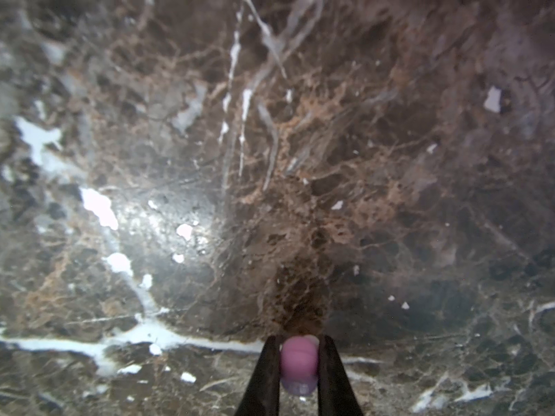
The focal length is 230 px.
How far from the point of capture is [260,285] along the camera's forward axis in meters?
0.09

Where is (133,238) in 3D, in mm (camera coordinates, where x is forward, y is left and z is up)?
(88, 51, -11)

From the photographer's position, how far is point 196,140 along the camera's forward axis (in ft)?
0.26

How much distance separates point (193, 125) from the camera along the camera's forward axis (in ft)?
0.26

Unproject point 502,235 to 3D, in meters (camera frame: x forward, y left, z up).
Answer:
(0.088, -0.092, -0.010)

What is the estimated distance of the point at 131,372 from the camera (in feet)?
0.35

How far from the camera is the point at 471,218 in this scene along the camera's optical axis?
0.281ft

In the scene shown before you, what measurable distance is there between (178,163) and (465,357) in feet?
0.50

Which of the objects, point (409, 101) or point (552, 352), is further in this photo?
point (552, 352)

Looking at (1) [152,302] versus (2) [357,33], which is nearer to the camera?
(2) [357,33]

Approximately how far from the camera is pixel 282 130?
78 millimetres

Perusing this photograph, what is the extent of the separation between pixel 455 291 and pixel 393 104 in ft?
0.26

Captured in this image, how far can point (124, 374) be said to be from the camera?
10.6 cm

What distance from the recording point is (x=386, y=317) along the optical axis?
98 millimetres

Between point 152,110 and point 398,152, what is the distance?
0.08 metres

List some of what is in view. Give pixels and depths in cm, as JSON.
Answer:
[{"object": "lilac earbud", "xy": [299, 363], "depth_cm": 8.2}]
